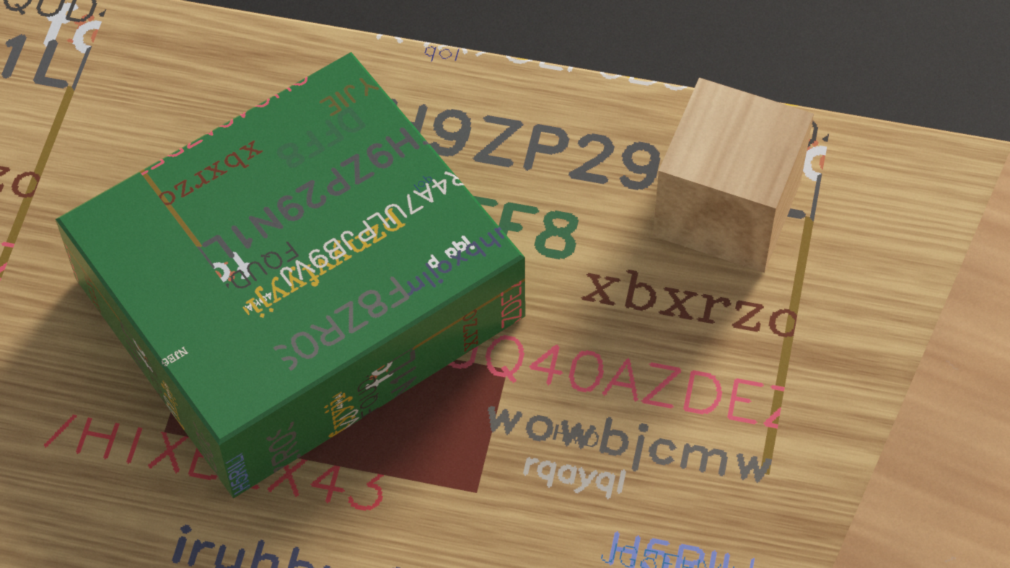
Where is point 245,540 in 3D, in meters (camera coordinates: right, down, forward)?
(-0.058, 0.058, 0.497)

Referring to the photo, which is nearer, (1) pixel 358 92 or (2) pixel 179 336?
(2) pixel 179 336

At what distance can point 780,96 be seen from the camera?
5.316 ft

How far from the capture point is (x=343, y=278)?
0.499 m

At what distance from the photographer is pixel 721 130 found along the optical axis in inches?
20.42

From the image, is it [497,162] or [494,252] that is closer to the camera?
[494,252]

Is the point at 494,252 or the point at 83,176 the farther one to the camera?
the point at 83,176

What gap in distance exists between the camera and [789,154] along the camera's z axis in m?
0.515

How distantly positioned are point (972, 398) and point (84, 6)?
0.247 m

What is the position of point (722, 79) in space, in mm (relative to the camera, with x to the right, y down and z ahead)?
(160, -150, 1629)

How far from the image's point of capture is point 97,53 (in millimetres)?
568

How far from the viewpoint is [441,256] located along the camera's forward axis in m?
0.502

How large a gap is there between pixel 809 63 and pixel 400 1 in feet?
1.015

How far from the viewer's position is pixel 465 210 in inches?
20.01

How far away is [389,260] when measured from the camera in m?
0.501

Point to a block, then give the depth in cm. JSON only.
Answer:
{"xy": [731, 174], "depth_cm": 51.2}

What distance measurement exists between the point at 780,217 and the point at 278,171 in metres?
0.119
